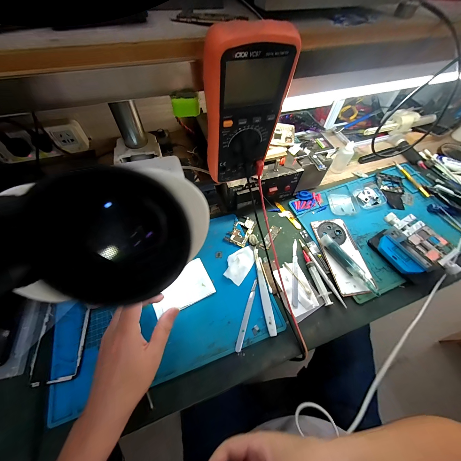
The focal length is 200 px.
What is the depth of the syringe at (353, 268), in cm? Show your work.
Edge pixels: (321, 236), (378, 294)
True span ≈ 15.6 cm
Span in pixels = √((378 - 321)² + (294 - 236)²) = 81 px
Depth = focal length × true span / span in pixels = 200 × 15.6 / 81 = 38.5 cm
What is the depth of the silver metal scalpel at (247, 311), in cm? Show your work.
Edge pixels: (255, 279), (237, 352)
True span ≈ 12.8 cm
Span in pixels = √((255 - 237)² + (352 - 279)²) = 75 px
Depth = focal length × true span / span in pixels = 200 × 12.8 / 75 = 34.1 cm
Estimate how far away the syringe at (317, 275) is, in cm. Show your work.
Edge pixels: (303, 250), (329, 305)
True span ≈ 11.5 cm
Span in pixels = √((329 - 303)² + (305 - 250)²) = 61 px
Depth = focal length × true span / span in pixels = 200 × 11.5 / 61 = 37.7 cm
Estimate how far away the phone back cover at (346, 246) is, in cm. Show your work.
Edge pixels: (327, 220), (360, 294)
True span ≈ 16.4 cm
Span in pixels = √((360 - 327)² + (294 - 220)²) = 81 px
Depth = focal length × true span / span in pixels = 200 × 16.4 / 81 = 40.5 cm
